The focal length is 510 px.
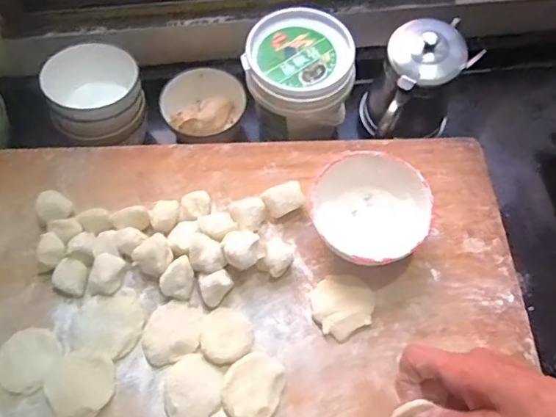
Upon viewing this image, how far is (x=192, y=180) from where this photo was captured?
0.555 meters

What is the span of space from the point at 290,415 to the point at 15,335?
0.867 feet

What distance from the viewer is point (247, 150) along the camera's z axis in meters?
0.577

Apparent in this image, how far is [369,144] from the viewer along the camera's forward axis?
585 millimetres

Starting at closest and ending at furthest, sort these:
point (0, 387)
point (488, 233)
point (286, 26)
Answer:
1. point (0, 387)
2. point (488, 233)
3. point (286, 26)

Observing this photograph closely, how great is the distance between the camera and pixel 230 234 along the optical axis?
49.4cm

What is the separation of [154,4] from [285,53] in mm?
183

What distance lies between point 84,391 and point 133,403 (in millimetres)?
46

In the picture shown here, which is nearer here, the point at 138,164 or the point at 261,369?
the point at 261,369

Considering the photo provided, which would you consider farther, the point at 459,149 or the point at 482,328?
the point at 459,149

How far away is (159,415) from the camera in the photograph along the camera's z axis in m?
0.440

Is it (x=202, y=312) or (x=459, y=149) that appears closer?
(x=202, y=312)

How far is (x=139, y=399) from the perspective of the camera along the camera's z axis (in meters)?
0.449

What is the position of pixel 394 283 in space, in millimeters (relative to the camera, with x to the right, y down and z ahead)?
(113, 73, 498)

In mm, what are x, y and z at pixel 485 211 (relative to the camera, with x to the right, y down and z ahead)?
(218, 3, 540)

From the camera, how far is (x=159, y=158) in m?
0.573

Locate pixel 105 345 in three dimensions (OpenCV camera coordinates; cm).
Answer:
(-15.8, 12.5, 46.8)

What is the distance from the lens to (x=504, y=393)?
0.335 metres

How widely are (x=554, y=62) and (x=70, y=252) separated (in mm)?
676

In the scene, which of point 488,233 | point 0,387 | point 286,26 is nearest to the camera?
point 0,387

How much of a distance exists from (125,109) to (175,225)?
0.197m

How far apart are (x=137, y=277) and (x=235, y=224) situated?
10.8 centimetres

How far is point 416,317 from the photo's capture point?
0.484m
